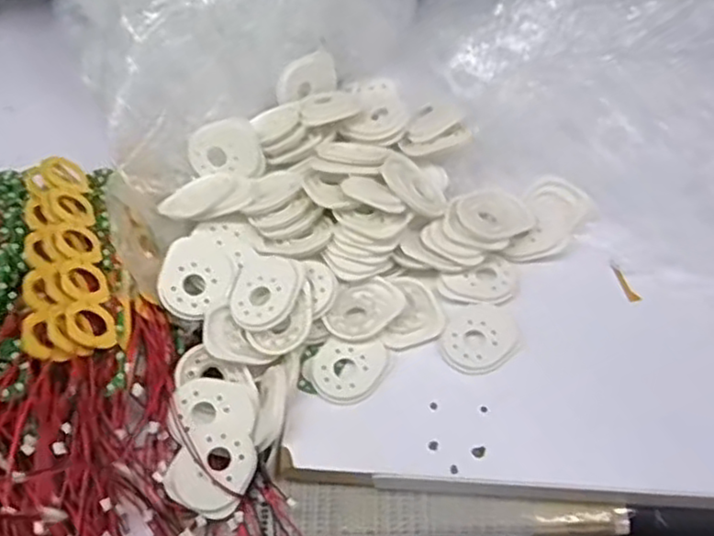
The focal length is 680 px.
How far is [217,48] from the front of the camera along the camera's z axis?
58.1 cm

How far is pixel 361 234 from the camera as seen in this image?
500 mm

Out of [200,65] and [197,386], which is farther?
[200,65]

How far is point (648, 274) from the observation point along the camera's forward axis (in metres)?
0.50

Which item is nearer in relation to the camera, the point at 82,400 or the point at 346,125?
the point at 82,400

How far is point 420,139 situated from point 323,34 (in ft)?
0.46

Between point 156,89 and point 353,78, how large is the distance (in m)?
0.18

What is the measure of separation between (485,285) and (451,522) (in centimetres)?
16.9

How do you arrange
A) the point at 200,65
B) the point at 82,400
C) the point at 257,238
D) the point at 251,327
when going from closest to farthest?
1. the point at 82,400
2. the point at 251,327
3. the point at 257,238
4. the point at 200,65

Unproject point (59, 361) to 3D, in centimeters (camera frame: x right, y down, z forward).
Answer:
(-18.6, 5.9, 43.0)

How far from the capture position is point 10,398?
0.42 m

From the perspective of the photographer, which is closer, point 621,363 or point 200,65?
point 621,363

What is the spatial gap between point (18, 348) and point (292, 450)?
0.18 m

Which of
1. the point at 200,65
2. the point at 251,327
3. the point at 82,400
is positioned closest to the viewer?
the point at 82,400

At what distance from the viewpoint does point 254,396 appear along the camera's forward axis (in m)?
0.47

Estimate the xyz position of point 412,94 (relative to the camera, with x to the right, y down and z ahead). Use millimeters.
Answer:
(50, -152, 611)

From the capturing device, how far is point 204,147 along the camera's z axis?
548 mm

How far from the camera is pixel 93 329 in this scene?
1.503 ft

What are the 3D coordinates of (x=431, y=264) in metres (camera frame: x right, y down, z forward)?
(0.055, -0.002, 0.498)

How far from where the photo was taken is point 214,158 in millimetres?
547

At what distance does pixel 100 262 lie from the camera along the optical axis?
0.50 meters

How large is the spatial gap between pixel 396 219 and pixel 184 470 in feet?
0.74

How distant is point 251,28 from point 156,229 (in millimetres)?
189
